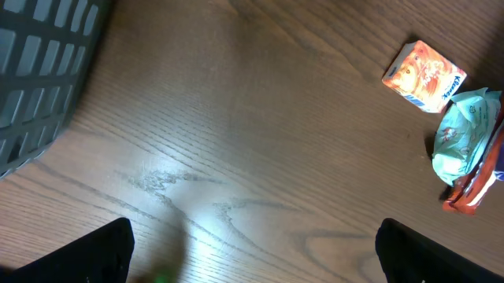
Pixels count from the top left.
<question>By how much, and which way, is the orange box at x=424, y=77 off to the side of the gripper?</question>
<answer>19.0 centimetres right</answer>
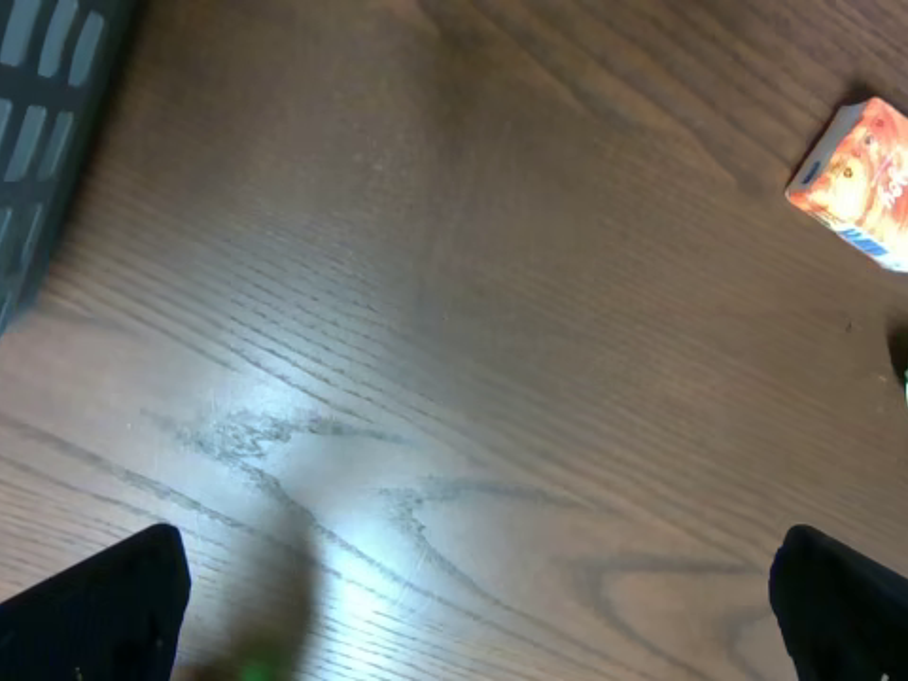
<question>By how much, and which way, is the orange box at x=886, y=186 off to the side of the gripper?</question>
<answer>19.0 centimetres right</answer>
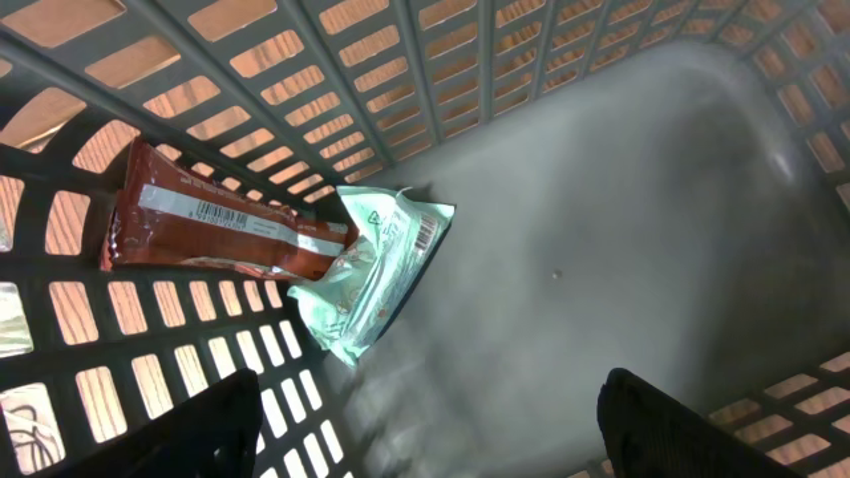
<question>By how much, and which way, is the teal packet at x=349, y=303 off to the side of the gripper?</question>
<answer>4.8 centimetres left</answer>
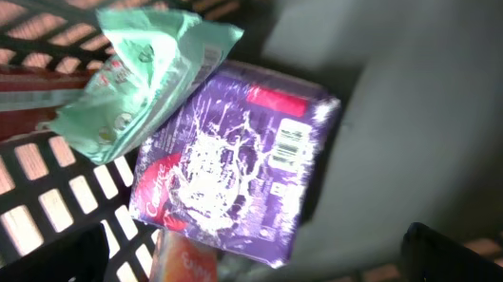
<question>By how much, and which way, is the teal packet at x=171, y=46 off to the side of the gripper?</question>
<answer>4.1 centimetres left</answer>
